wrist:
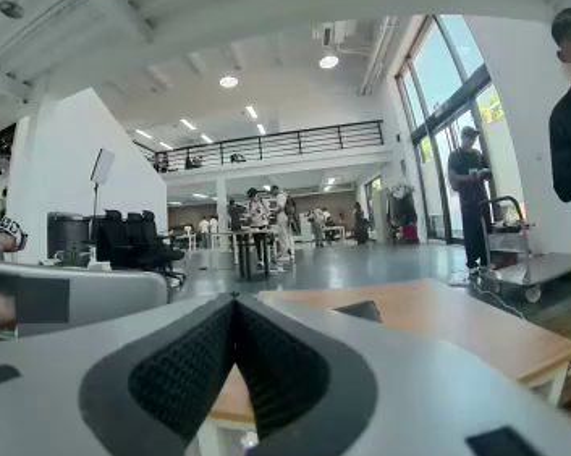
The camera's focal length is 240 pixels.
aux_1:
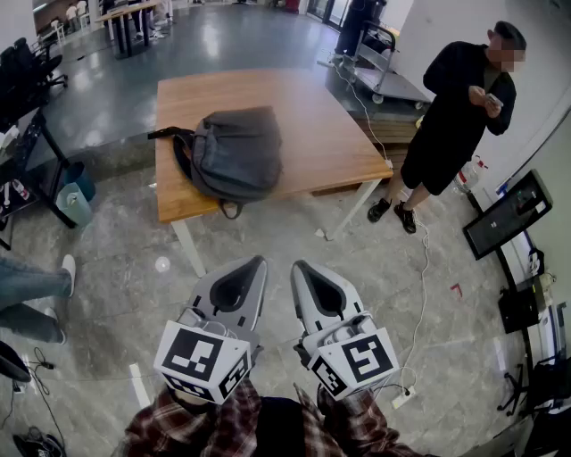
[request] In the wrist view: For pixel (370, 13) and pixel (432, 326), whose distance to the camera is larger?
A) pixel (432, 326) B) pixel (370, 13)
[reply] B
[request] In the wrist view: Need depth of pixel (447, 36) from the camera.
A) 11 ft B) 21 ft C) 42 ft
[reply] A
